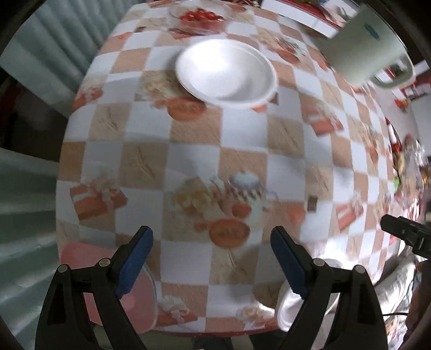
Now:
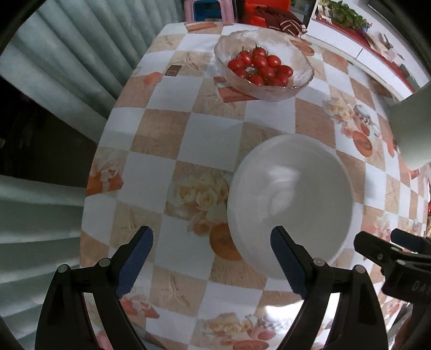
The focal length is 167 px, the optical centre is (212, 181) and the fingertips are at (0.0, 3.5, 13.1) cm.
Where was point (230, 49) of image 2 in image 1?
[180, 11]
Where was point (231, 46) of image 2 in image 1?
[180, 9]
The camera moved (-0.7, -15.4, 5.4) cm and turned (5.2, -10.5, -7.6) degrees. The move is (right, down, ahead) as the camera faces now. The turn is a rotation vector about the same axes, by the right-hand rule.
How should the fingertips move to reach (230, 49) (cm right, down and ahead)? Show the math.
Same point in image 1: (180, 11)
Lens distortion: too large to triangulate
Estimated depth ≈ 19.8 cm
Right of the camera ≈ 2.9 cm
Down from the camera ≈ -20.7 cm
Offset = (right, down, depth) − fingertips = (2.9, -20.7, 19.8) − (0.0, 3.5, 13.1) = (2.9, -24.2, 6.7) cm
Between the fingers? no
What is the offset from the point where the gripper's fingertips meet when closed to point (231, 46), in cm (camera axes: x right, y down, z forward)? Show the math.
Same point in image 1: (180, 9)
Lens distortion: too large to triangulate
Estimated depth ≈ 19.4 cm
Right of the camera ≈ 3.0 cm
Down from the camera ≈ -21.1 cm
Offset = (right, down, depth) − fingertips = (3.0, -21.1, 19.4) − (0.0, 3.5, 13.1) = (3.0, -24.6, 6.3) cm
Between the fingers? no
